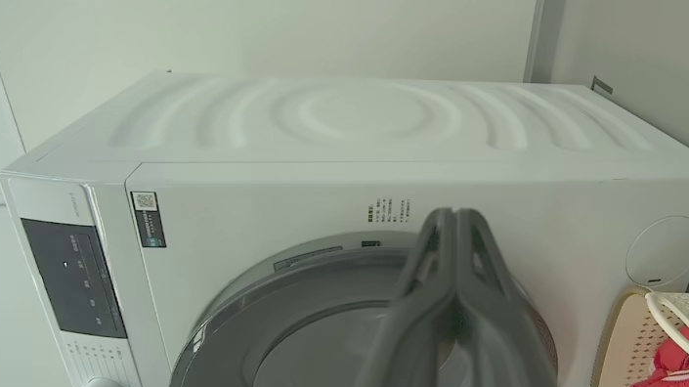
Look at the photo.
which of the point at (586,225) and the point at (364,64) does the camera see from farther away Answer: The point at (364,64)
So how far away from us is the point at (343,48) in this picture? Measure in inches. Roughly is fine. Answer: 42 inches
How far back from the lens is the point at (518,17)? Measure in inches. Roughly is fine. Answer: 40 inches
